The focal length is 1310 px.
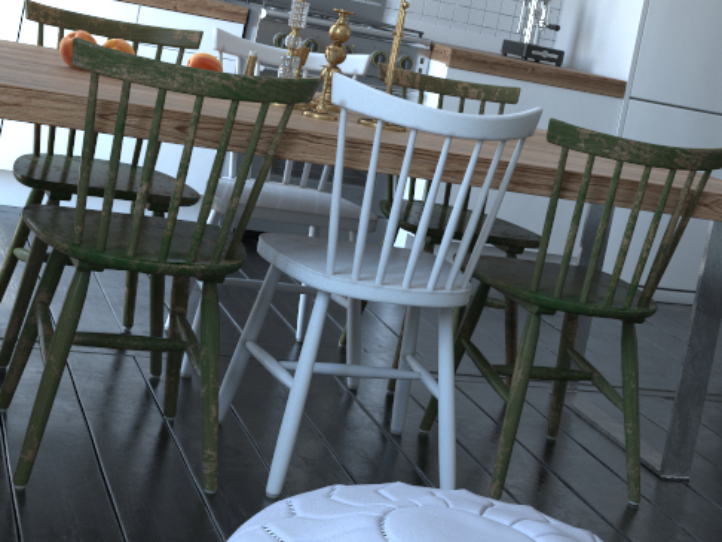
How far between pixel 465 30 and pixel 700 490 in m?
2.93

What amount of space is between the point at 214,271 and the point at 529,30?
320 centimetres

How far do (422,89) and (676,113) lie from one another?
182 centimetres

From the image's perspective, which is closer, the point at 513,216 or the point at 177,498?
the point at 177,498

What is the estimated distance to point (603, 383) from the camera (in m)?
3.10

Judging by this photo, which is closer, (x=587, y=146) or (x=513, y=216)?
(x=587, y=146)

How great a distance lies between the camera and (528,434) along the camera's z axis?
3373 millimetres

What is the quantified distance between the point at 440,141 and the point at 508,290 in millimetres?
360

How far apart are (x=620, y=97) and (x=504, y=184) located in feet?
8.65

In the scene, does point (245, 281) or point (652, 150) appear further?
point (245, 281)

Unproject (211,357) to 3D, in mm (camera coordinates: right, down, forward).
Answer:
(-286, 161, 2630)

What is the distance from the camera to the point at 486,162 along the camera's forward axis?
2705 millimetres

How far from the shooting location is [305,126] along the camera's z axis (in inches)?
104

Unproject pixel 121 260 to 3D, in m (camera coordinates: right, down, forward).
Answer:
(-0.44, -0.02, 2.46)

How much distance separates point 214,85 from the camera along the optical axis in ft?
7.83

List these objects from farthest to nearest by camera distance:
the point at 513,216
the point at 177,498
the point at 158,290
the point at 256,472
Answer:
the point at 513,216, the point at 158,290, the point at 256,472, the point at 177,498

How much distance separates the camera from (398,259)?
9.66 feet

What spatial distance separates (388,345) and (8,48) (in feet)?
4.75

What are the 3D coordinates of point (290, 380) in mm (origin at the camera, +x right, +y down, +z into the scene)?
(-139, 216, 2736)

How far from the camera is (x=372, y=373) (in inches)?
115

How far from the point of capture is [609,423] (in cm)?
354

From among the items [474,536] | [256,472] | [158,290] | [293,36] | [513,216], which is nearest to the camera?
[474,536]

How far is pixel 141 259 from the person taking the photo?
8.13 feet
